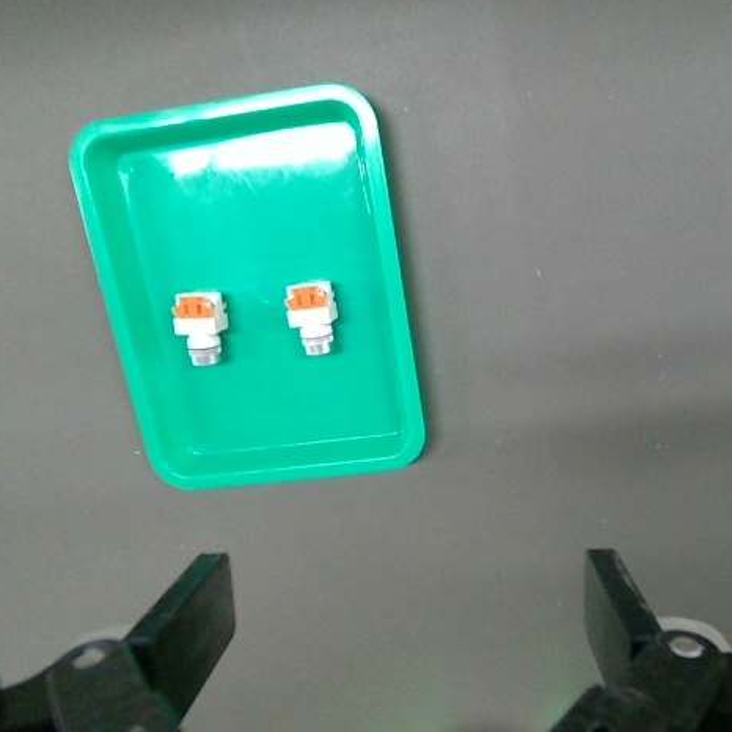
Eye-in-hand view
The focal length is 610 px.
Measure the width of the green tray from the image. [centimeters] 26.4 cm
